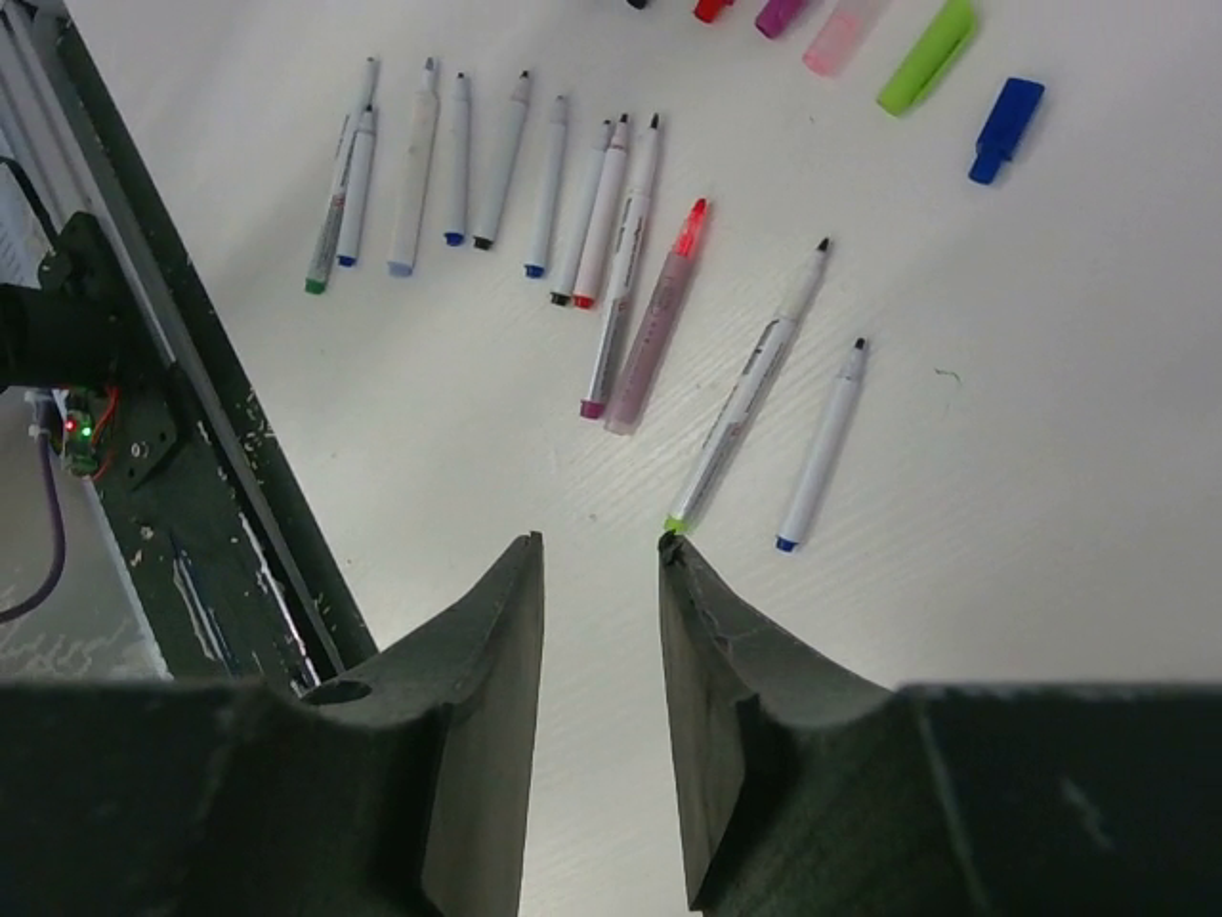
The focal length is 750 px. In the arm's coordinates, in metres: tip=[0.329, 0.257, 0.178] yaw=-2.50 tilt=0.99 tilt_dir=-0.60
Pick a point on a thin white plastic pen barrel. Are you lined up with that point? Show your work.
Thin white plastic pen barrel: at (808, 495)
Going straight down, the gripper lands at: (786, 512)
Error right in the picture ~ 0.008 m
Error up in the picture ~ 0.006 m
Picture right, in the arm's axes = (cos(yaw), sin(yaw)) = (cos(-2.50), sin(-2.50)) = (-0.801, -0.598)
Picture up, in the arm's axes = (-sin(yaw), cos(yaw)) = (0.598, -0.801)
Move = error right * picture right + error up * picture up = 0.008 * (-0.801, -0.598) + 0.006 * (0.598, -0.801) = (-0.003, -0.010) m
Target = tip + move = (0.329, 0.257) + (-0.003, -0.010) = (0.326, 0.247) m
Distance to move = sqrt((-0.003)**2 + (-0.010)**2) = 0.010 m
Lined up (within 0.02 m)? 0.010 < 0.02, so yes
